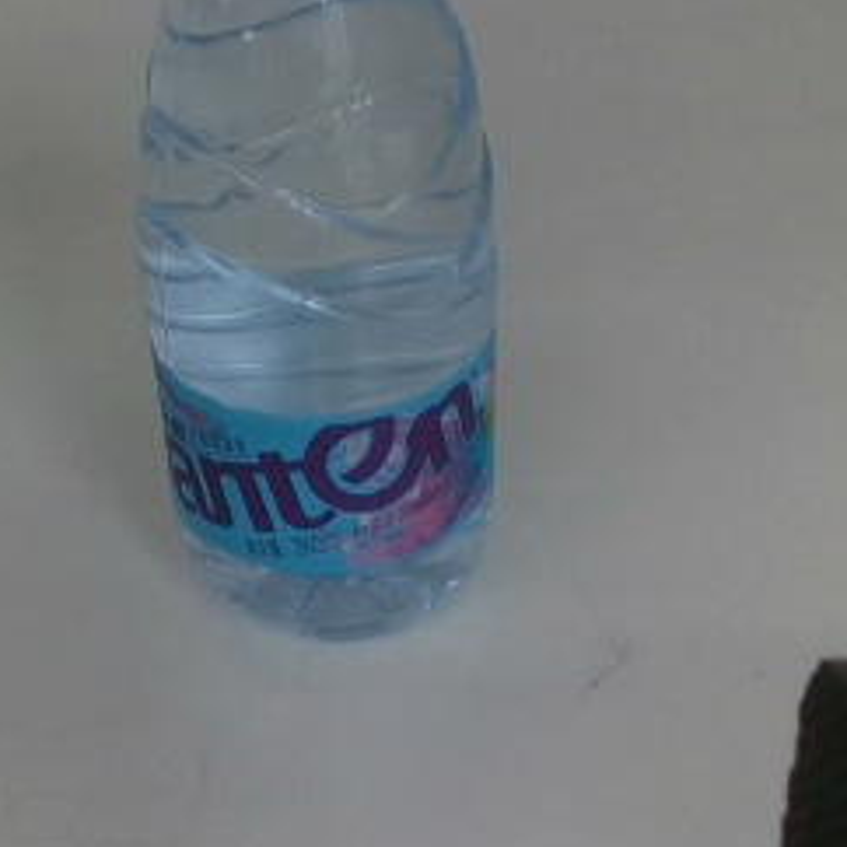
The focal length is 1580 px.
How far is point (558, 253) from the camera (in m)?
0.430
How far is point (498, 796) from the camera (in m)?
0.290
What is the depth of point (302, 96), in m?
0.250
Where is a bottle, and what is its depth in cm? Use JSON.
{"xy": [313, 201], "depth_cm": 25.9}
